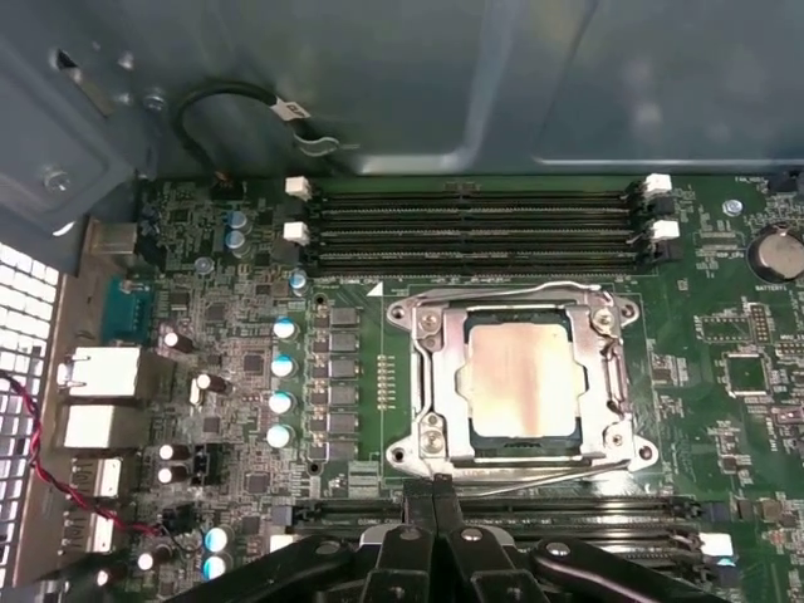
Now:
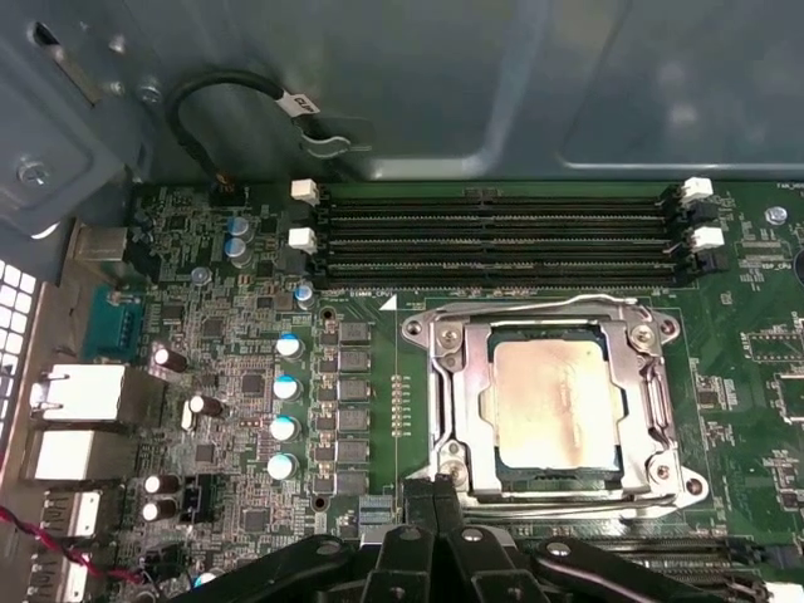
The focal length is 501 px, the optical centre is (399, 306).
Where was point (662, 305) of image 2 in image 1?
[624, 291]
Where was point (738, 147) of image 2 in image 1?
[696, 145]
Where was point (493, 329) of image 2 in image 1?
[469, 313]
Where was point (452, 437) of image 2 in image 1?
[431, 410]
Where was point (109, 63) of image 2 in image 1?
[119, 78]
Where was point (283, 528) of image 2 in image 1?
[282, 490]
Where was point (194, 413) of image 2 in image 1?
[201, 390]
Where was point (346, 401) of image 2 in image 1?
[337, 378]
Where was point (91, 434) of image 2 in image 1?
[111, 408]
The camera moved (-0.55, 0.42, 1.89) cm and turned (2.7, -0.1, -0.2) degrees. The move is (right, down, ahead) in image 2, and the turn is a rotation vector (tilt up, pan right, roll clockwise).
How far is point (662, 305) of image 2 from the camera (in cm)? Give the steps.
Match in image 1: (624, 291)
Lens distortion: small
Without the rotation = (624, 291) rotated by (-2.7, 0.1, 0.2) degrees = (625, 315)
Parallax in x = 625 - 662 = -37 px
Pixels from centre = 625 - 399 = 226 px
Depth = (focal length * move right - pixels from centre * move ahead) / parallax = (501 * (-0.55) - 226 * 1.89) / (-37) = (-275.55 - 427.14) / (-37) = -702.69 / (-37) = 19.0 cm
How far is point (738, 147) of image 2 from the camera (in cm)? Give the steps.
Match in image 1: (696, 145)
Lens distortion: small
Without the rotation = (696, 145) rotated by (-2.7, 0.1, 0.2) degrees = (694, 172)
Parallax in x = 694 - 738 = -44 px
Pixels from centre = 694 - 399 = 295 px
Depth = (focal length * move right - pixels from centre * move ahead) / parallax = (501 * (-0.55) - 295 * 1.89) / (-44) = (-275.55 - 557.55) / (-44) = -833.1 / (-44) = 18.9 cm
